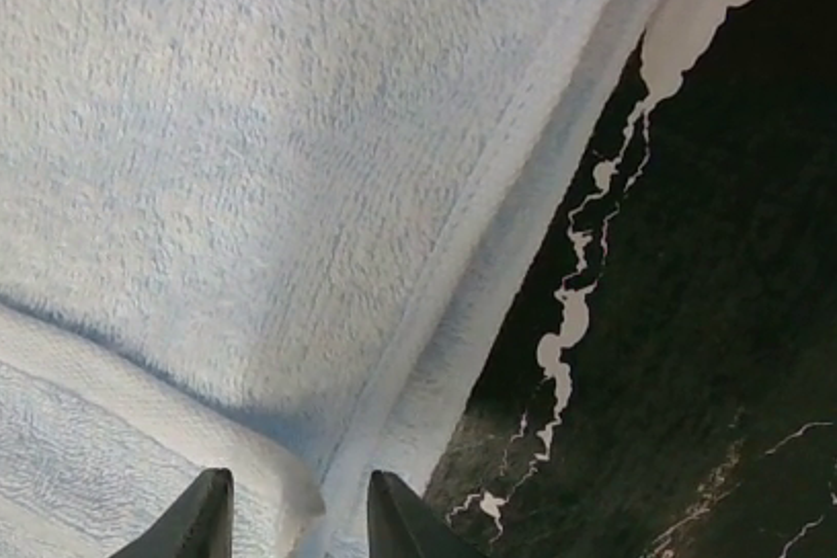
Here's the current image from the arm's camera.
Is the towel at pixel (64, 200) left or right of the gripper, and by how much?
About 4.8 centimeters to the left.
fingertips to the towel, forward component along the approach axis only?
About 5.3 centimeters, forward only.
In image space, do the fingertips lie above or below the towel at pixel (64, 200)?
The fingertips appear below the towel at pixel (64, 200) in the picture.
